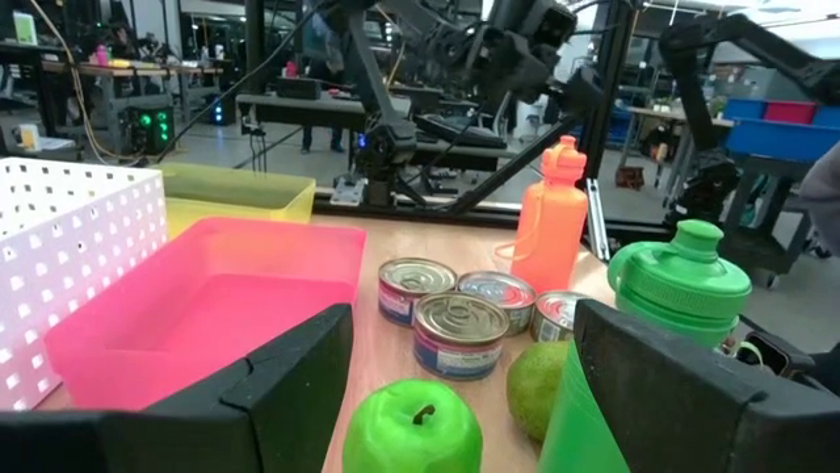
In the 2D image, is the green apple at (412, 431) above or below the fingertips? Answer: below
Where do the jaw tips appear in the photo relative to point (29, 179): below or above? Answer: below
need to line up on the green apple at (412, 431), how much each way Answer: left by 0.016 m, down by 0.111 m
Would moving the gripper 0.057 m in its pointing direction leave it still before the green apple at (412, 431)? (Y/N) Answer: Y
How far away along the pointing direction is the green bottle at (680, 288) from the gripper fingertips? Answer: roughly 0.058 m
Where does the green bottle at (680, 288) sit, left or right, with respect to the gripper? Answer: right
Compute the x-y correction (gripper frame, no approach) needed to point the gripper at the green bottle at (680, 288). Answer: right by 0.093 m, down by 0.021 m
